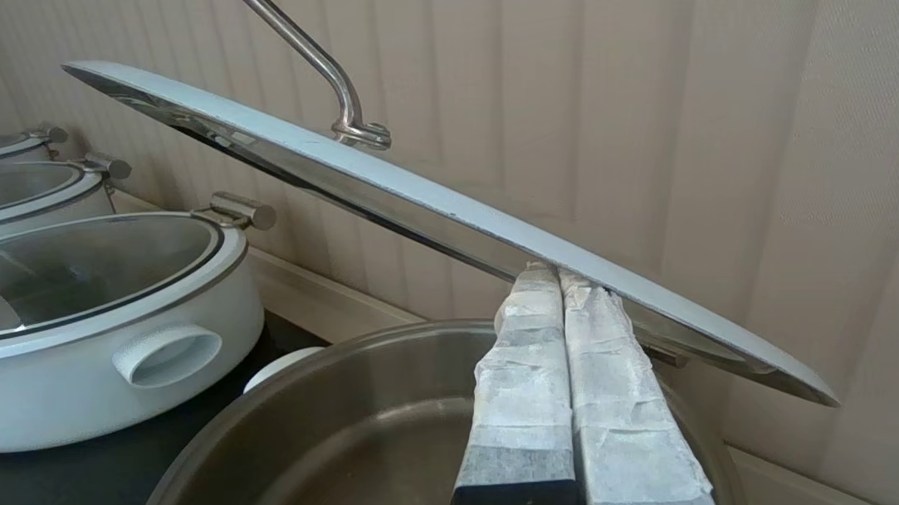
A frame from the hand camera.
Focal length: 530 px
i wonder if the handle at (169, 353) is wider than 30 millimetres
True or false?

true

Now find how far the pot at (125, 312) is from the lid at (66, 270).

The real-world distance between the lid at (66, 270) and the pot at (125, 312) is approximately 230 millimetres.

